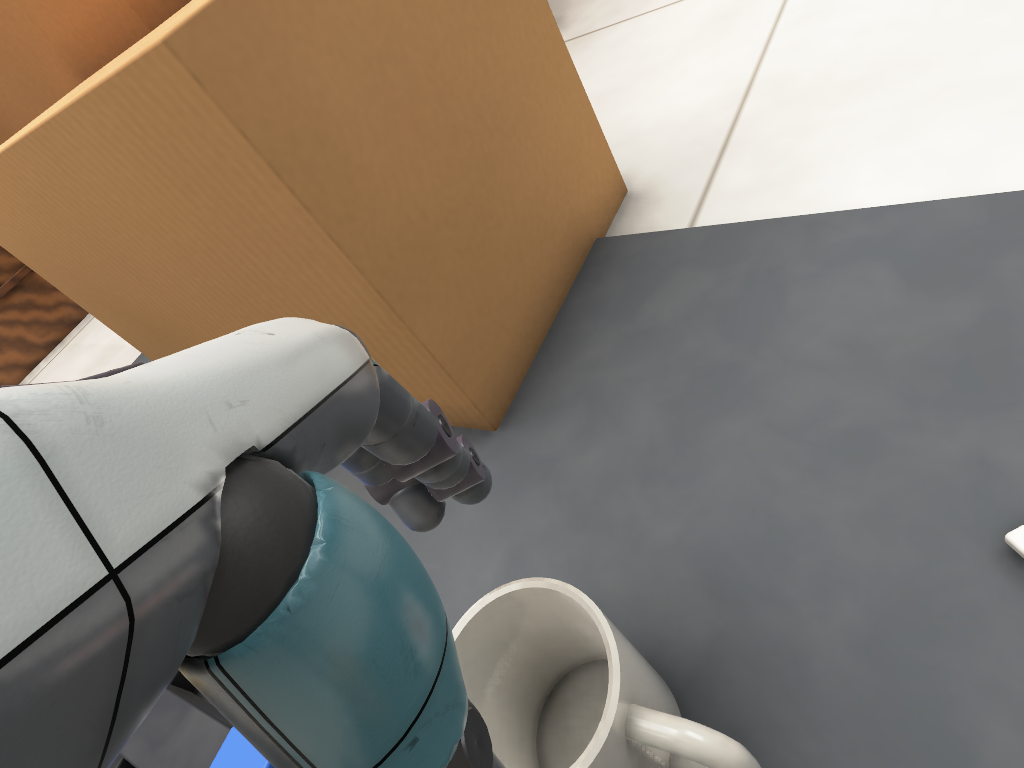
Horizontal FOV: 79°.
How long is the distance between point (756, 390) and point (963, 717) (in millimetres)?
179

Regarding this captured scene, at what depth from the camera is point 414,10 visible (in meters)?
0.362

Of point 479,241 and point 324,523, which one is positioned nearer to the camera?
point 324,523

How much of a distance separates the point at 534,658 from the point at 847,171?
40.4cm

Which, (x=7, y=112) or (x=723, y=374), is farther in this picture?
(x=7, y=112)

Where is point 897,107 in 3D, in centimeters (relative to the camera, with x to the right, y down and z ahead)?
(29.3, -21.1, 46.9)

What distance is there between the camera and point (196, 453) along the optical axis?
0.282 feet

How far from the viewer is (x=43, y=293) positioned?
1.186 meters

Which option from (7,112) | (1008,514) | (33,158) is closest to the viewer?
(1008,514)

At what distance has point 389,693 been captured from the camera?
0.316 feet

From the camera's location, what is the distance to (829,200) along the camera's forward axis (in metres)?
0.441

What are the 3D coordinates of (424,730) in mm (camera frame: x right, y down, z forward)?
(-14, 57, 102)

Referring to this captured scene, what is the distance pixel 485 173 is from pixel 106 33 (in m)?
0.409

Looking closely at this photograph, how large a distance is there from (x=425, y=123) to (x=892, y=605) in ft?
1.142

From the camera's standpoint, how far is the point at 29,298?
1169 mm

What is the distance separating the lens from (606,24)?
87.6 cm

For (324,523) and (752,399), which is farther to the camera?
(752,399)

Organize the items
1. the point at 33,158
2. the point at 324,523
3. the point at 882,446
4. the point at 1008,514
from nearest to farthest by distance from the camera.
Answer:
the point at 324,523 → the point at 1008,514 → the point at 882,446 → the point at 33,158

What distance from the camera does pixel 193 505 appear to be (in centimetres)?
8.1

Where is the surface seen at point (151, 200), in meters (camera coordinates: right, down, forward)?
(-0.221, -0.113, 0.378)

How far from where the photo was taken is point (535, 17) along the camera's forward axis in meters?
0.452

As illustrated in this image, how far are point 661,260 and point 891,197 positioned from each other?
0.510 ft

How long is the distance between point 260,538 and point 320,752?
0.117 feet
